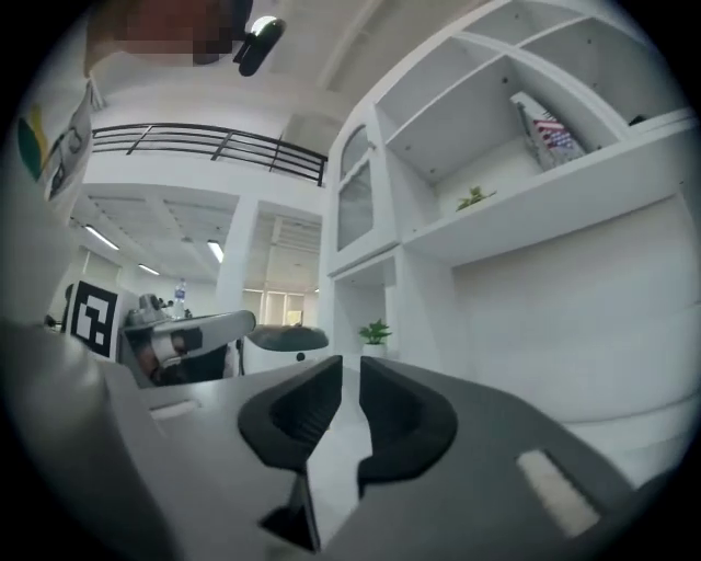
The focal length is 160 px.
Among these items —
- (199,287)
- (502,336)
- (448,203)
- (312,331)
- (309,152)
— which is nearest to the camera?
(502,336)

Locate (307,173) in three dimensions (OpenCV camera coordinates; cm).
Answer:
(-68.7, -153.5, 220.0)

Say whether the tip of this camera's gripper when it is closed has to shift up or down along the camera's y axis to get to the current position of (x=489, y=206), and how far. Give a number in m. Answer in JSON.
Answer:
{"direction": "up", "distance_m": 0.147}

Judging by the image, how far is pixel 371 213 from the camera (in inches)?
14.97

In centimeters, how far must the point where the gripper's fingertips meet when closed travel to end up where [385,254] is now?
25.6

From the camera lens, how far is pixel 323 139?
9.661 ft

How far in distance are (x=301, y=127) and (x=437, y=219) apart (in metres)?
3.717

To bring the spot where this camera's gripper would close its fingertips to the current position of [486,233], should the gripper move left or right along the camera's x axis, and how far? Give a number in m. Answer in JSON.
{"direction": "right", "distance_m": 0.249}

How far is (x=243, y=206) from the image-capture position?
1.477 metres

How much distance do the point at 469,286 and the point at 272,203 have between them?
1955mm

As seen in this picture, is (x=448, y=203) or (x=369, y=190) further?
(x=448, y=203)

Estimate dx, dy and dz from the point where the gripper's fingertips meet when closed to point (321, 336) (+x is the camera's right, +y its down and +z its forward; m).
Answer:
(-0.185, 0.320, 0.855)

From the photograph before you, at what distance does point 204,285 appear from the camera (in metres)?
3.857

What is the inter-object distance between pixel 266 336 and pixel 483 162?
1172 millimetres

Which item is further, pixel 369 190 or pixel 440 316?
pixel 369 190

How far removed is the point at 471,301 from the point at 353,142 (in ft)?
2.269

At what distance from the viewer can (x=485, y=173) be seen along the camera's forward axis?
14.17 inches

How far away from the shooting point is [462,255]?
34.9cm

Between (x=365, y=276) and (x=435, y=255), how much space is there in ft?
0.636

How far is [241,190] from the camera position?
4.852 feet

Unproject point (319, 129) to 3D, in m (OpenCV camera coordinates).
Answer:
(-0.707, -3.061, 2.754)

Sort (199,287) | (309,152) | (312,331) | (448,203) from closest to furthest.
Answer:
1. (448,203)
2. (312,331)
3. (309,152)
4. (199,287)

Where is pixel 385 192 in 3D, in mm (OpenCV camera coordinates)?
(72, -188, 344)

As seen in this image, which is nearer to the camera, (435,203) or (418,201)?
(418,201)

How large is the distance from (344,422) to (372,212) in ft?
2.002

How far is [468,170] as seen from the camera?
407 millimetres

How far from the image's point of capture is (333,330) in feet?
1.545
